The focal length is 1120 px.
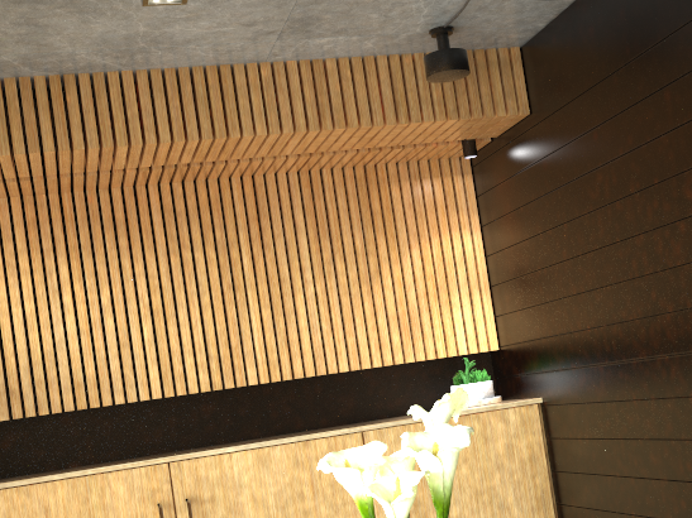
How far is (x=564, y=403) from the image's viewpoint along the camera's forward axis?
704 centimetres

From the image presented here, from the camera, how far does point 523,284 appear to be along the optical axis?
7.49 meters

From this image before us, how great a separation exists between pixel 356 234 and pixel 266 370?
115 cm

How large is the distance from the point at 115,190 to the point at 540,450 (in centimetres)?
331

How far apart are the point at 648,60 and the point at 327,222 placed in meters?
2.85

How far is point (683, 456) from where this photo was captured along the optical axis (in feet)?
18.7

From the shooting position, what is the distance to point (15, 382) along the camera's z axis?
284 inches

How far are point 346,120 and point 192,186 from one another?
1.37m

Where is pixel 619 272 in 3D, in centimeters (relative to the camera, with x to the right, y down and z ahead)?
(152, 7, 617)

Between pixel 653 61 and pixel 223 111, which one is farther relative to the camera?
pixel 223 111

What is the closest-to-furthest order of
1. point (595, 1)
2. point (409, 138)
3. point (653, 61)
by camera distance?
point (653, 61) < point (595, 1) < point (409, 138)

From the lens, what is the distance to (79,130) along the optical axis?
642 cm

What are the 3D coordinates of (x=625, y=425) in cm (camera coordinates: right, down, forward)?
(159, 94, 628)

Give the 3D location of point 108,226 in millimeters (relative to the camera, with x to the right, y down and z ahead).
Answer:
(-1564, -208, 7504)

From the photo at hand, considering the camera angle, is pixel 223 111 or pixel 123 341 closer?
pixel 223 111

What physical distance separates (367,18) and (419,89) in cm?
85

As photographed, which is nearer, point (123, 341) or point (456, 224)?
point (123, 341)

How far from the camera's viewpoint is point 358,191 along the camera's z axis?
7.95 meters

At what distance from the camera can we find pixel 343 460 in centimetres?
184

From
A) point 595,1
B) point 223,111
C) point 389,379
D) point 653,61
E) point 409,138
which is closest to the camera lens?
point 653,61

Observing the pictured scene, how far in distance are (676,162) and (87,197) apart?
3879mm

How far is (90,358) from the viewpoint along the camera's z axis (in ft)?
24.1

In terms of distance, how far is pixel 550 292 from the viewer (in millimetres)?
7069
